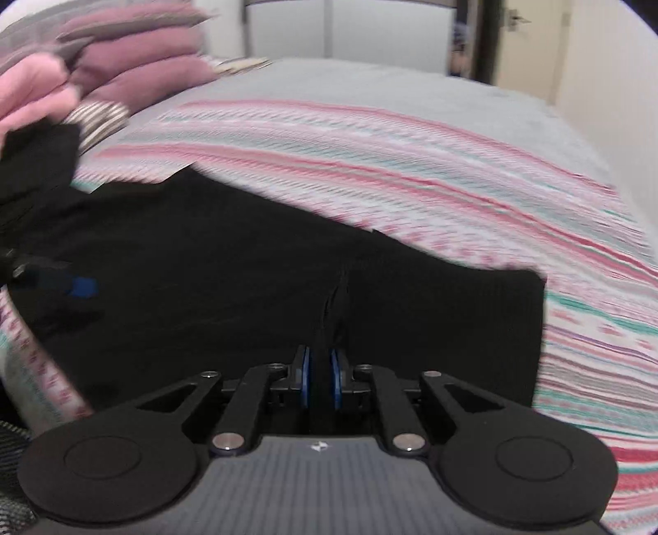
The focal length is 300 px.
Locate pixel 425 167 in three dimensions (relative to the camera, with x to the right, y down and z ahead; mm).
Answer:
(164, -171, 426)

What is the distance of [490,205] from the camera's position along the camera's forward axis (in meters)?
0.359

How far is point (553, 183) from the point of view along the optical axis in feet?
1.387

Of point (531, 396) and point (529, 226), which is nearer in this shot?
point (531, 396)

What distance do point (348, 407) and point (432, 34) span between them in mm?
2237

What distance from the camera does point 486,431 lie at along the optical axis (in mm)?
53

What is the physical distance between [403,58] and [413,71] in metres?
0.782

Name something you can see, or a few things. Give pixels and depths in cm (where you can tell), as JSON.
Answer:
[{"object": "pants", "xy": [337, 296]}, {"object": "blanket", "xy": [411, 164], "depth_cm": 42.9}]

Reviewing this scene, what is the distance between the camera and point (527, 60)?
1.368 metres

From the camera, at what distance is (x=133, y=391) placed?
17.1 cm

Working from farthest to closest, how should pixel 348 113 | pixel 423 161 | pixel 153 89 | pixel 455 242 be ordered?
pixel 153 89 > pixel 348 113 > pixel 423 161 > pixel 455 242

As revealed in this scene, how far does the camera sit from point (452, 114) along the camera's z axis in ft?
2.108

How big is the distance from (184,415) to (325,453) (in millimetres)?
35

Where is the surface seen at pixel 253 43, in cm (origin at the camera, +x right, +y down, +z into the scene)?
(-51.9, -189.7, 187.3)

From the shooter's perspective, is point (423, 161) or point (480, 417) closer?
point (480, 417)

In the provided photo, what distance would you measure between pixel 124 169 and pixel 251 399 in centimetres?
58.1

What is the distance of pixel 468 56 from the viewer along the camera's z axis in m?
1.441

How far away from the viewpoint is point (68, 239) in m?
0.312
